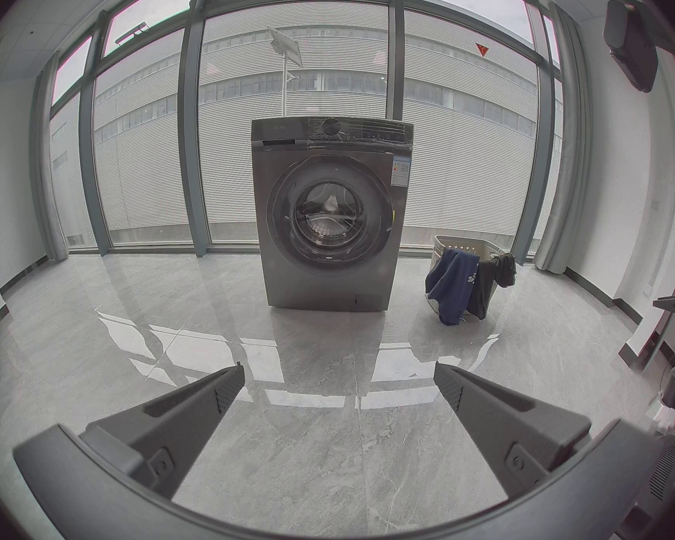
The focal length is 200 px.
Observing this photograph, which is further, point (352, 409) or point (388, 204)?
point (388, 204)

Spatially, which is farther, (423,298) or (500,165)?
(500,165)

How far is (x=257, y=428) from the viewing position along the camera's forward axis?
48.6 cm

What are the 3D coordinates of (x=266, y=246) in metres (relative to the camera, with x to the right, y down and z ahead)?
(-0.301, -0.096, 0.828)

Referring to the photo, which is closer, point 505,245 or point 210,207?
point 210,207

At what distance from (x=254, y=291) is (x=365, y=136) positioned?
3.146 feet

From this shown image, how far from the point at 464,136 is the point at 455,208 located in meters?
0.598

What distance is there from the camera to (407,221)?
1584mm

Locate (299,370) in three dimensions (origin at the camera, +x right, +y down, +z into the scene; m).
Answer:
(-0.138, 0.365, 0.692)

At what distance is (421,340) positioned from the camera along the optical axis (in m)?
0.831

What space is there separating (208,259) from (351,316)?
48.53 inches

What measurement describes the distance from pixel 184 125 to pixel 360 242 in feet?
4.921

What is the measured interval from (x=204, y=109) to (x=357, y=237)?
1551 millimetres

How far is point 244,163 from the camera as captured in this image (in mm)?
1319

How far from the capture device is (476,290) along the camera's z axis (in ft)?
2.721

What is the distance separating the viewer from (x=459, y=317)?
0.883m

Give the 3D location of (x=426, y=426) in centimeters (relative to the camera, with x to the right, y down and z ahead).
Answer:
(27.5, 48.1, 50.4)

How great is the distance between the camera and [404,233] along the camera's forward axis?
1.634m

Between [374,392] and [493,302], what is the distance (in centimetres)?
97.6

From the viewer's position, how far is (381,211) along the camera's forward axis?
756 millimetres

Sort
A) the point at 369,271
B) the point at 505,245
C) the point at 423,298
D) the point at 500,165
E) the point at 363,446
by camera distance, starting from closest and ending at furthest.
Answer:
1. the point at 363,446
2. the point at 369,271
3. the point at 423,298
4. the point at 500,165
5. the point at 505,245

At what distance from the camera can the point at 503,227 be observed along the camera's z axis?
161.1 centimetres

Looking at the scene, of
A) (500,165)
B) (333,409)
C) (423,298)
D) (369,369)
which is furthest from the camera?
(500,165)
